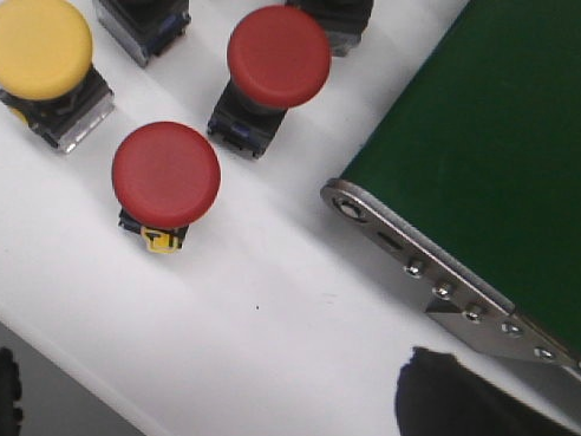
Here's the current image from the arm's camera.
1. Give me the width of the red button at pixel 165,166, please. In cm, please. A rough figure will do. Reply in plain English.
That'd be about 4 centimeters.
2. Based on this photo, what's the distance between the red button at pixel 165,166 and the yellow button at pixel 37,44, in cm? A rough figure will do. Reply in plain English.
Looks like 6 centimeters.
